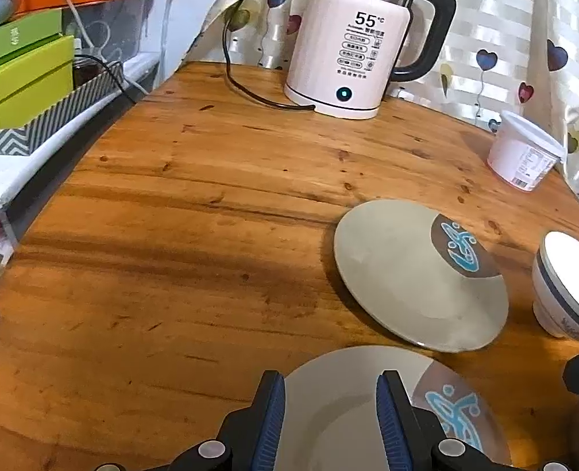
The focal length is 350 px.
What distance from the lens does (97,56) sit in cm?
46.3

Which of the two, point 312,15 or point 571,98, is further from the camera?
point 571,98

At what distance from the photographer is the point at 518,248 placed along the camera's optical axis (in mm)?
333

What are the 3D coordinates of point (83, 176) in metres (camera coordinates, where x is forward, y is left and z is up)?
(0.295, 0.197, 0.063)

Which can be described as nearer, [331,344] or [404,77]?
[331,344]

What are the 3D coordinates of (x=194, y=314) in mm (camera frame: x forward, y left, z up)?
(212, 60, -48)

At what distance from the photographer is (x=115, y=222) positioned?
0.26m

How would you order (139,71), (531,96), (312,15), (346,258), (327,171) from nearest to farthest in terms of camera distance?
(346,258), (327,171), (312,15), (139,71), (531,96)

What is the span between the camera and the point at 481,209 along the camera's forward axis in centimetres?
37.3

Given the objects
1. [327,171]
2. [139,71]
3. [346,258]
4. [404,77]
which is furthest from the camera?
[139,71]

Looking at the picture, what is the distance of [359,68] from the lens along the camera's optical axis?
423mm

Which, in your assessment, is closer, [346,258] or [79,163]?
[346,258]

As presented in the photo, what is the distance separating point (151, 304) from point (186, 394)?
65 mm

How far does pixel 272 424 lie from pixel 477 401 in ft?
0.47

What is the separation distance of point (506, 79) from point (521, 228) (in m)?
0.42

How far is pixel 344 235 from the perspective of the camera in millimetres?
259

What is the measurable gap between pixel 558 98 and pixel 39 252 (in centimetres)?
81.6

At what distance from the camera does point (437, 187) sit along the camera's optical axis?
38.3cm

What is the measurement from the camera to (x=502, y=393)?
0.653ft

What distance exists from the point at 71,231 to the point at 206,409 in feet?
0.59

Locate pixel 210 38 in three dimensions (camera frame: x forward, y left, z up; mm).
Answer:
(561, 149, 361)

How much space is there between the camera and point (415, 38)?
1.625 ft

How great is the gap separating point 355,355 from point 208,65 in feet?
1.85
